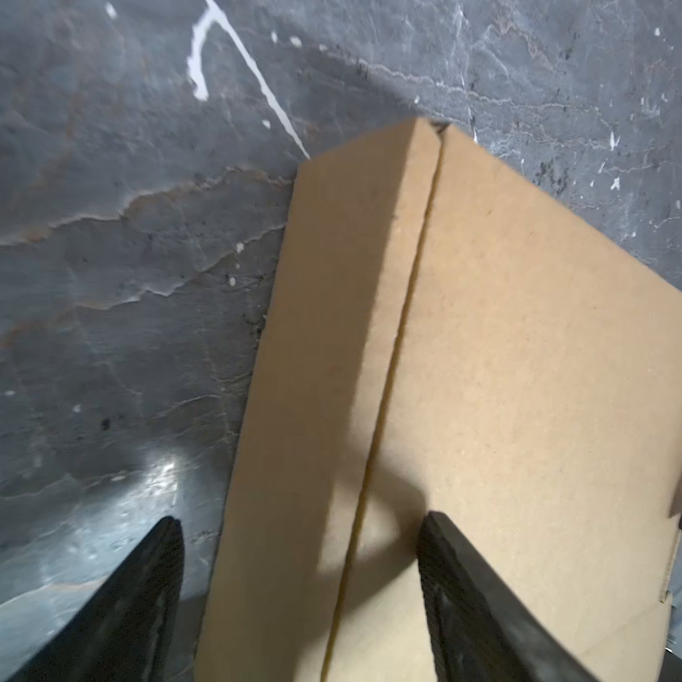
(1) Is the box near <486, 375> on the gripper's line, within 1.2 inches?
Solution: no
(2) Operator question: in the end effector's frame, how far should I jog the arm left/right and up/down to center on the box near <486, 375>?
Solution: right by 2.0 inches / up by 1.1 inches
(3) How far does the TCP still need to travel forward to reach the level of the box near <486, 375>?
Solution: approx. 1.0 inches
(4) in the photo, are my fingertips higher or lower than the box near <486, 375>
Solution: lower
